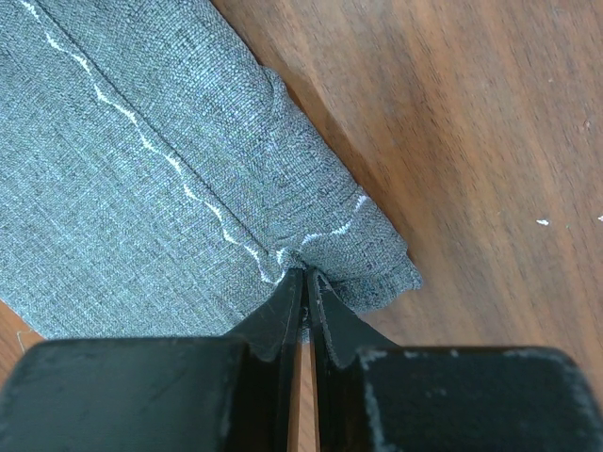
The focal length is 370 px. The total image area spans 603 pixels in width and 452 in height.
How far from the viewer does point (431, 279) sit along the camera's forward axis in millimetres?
148

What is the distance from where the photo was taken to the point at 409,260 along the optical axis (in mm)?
140

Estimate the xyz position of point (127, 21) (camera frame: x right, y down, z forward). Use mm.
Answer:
(-63, -73, 126)

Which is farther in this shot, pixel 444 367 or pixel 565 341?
pixel 565 341

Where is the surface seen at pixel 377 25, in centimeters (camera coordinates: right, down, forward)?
(2.2, -6.7, 12.0)

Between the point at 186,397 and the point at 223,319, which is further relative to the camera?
the point at 223,319

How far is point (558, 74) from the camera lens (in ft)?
0.375

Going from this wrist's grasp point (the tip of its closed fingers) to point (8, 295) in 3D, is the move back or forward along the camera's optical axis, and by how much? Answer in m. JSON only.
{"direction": "forward", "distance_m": 0.027}

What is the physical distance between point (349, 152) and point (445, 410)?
0.115 m

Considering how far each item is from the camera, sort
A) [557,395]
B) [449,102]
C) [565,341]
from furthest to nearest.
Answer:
[565,341] → [449,102] → [557,395]

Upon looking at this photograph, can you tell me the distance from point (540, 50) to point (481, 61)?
1.7cm

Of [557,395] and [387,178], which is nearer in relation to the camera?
[557,395]

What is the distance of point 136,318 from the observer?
174 mm

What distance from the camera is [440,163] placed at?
131mm

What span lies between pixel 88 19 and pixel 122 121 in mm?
35

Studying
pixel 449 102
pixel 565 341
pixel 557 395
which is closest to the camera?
pixel 557 395

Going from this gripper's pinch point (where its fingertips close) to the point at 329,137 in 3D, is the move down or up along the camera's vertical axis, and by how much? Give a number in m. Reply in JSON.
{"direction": "up", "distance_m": 0.052}

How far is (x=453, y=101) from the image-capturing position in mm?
123

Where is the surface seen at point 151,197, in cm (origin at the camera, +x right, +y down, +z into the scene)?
(-6.5, -1.4, 15.1)

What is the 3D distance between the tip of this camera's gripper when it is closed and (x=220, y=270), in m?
0.037

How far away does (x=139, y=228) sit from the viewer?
0.519ft

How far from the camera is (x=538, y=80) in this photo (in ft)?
0.380

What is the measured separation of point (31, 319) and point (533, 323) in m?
0.228

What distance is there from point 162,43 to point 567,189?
0.148 meters

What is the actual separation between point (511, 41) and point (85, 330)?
0.705ft

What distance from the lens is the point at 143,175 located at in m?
0.148

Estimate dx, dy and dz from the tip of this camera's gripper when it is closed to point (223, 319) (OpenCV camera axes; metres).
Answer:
(-0.037, 0.022, 0.017)
